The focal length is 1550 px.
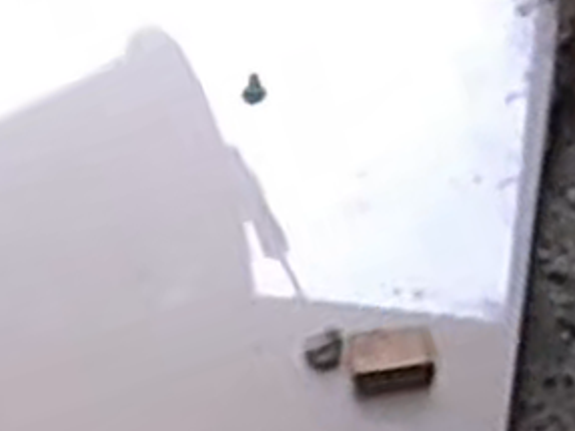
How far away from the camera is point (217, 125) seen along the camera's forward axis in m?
0.75

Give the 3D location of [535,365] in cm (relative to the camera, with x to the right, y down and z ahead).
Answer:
(11.4, 6.9, 70.9)

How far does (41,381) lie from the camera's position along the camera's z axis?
699mm

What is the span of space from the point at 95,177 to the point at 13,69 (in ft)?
0.26

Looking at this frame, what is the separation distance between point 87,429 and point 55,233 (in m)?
0.10

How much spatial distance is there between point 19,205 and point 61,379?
94mm

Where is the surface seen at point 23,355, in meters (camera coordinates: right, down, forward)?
(-0.120, 0.064, 0.706)

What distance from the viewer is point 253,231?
71.9 centimetres

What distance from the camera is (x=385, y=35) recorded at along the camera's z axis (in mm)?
767

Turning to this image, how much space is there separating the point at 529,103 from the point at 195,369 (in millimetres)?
203

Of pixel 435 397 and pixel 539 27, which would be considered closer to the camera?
pixel 435 397

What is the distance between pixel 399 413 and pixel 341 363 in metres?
0.03

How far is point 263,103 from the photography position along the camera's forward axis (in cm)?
75.4

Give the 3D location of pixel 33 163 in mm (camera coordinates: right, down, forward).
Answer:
(-123, -25, 755)

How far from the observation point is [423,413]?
26.62 inches

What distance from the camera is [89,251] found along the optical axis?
72.9 cm

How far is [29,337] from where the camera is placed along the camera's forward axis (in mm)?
710

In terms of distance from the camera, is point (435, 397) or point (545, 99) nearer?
point (435, 397)

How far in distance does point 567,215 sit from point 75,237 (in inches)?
9.25

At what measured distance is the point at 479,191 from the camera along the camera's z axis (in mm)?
720
